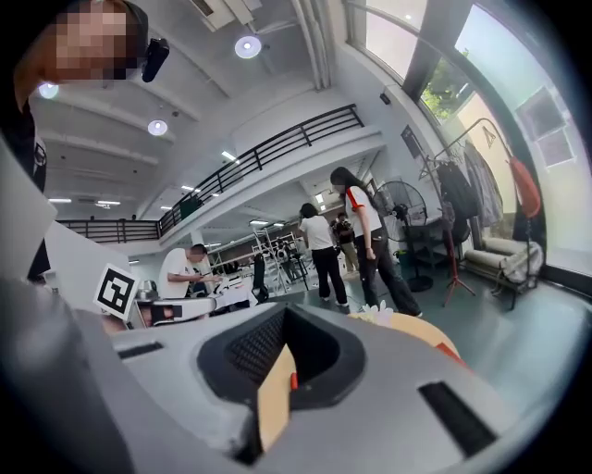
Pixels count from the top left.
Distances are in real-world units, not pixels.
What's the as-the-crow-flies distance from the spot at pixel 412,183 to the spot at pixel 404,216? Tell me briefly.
Looks like 1.09m.
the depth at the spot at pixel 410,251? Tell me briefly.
Approximately 2.03m.
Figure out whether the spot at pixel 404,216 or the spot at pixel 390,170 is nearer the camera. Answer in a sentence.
The spot at pixel 404,216 is closest.
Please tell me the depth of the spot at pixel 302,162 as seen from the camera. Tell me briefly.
Maybe 2.65m.
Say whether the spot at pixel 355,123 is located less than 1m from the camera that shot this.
No
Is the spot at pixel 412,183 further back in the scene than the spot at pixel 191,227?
No
